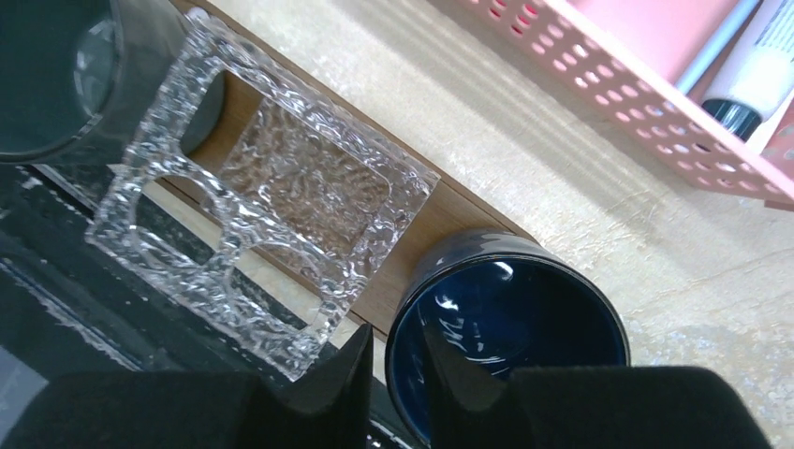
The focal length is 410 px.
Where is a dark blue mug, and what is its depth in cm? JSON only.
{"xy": [511, 304], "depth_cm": 20.4}
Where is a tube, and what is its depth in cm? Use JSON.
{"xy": [751, 86], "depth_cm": 20.0}
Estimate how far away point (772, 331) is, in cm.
25.4
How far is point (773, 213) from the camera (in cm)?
24.4
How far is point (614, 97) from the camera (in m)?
0.20
